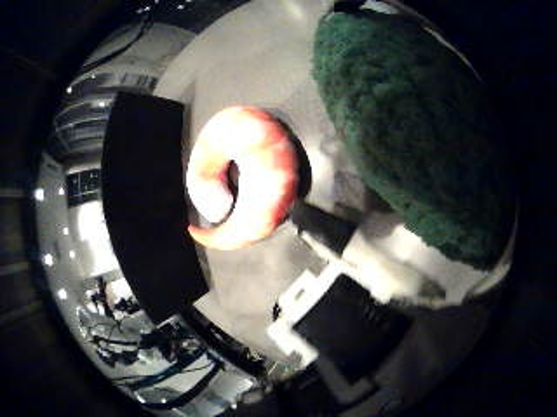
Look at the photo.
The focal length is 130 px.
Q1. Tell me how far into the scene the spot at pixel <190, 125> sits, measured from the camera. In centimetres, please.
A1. 17.7

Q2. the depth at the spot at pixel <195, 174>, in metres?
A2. 0.116

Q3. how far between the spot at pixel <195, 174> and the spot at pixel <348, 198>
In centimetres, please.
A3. 14.0

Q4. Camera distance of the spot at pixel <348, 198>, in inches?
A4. 3.7

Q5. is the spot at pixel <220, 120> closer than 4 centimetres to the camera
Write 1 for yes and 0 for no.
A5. 0

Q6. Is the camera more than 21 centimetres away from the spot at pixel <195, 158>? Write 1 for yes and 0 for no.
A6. 0

